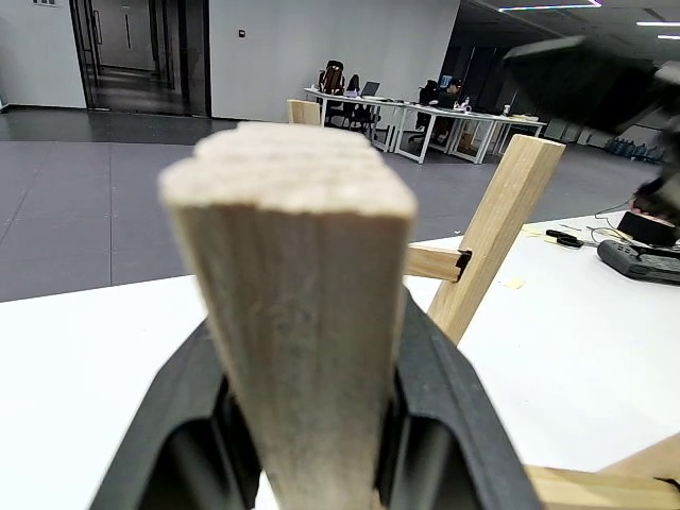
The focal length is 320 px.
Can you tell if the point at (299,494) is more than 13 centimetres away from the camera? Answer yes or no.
no
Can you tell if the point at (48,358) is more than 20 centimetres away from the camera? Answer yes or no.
yes
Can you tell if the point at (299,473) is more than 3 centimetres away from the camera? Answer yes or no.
yes
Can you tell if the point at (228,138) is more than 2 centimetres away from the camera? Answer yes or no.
yes
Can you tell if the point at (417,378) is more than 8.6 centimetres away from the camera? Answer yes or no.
no
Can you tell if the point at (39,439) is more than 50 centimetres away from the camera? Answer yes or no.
no
